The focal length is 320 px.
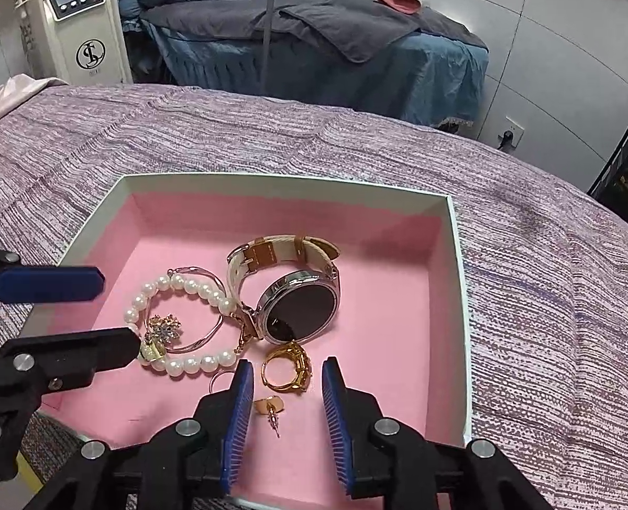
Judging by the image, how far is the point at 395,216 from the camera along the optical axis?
0.171 meters

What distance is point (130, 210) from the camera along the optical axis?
0.190 meters

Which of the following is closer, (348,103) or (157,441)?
(157,441)

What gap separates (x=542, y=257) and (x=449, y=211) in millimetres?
108

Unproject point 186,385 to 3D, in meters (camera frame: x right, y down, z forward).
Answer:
(-0.064, 0.065, 0.143)

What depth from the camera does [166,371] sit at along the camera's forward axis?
14.2 cm

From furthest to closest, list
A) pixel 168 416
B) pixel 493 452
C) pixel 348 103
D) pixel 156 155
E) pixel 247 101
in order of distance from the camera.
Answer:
pixel 348 103, pixel 247 101, pixel 156 155, pixel 168 416, pixel 493 452

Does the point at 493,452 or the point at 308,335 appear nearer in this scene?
the point at 493,452

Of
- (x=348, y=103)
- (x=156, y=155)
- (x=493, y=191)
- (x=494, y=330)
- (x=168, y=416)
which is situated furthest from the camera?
(x=348, y=103)

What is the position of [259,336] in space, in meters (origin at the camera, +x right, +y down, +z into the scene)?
(-0.026, 0.039, 0.147)

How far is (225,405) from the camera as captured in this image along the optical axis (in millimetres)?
87

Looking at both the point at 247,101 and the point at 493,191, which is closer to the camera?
the point at 493,191

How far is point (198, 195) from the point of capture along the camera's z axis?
18.3cm

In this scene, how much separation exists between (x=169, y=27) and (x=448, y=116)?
3.989 feet

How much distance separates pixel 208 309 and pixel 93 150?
257 mm

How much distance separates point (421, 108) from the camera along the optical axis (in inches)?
27.74

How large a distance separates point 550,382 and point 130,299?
25.4 cm

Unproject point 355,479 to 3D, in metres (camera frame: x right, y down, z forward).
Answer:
(0.011, 0.052, 0.061)

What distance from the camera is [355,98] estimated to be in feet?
2.329

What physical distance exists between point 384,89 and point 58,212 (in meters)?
0.695

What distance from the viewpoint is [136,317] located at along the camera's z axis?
0.159 meters

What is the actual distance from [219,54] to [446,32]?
70.6 cm

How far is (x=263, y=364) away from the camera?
15.0 cm
